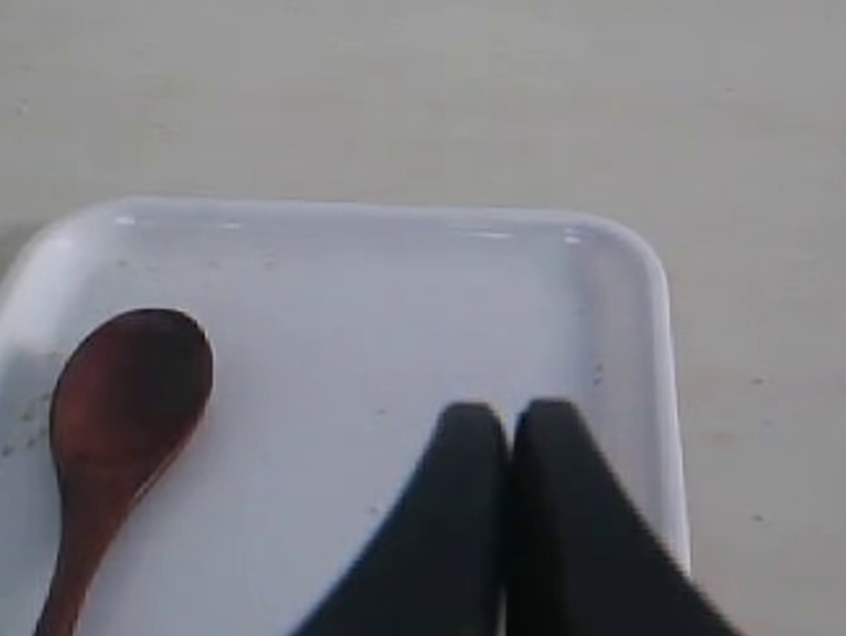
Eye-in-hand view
Question: how far do I still have to push forward to be even with the tray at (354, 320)
[centimetres]
Answer: 24 cm

Question: Along the gripper's forward direction, how far do the fingertips have left to the spoon? [centimetres]
Answer: 19 cm

Question: Identify whether the spoon is left or right of the gripper in the image.
Answer: Left

Question: does the gripper need to shift right to line up with the tray
Yes or no?
Answer: No

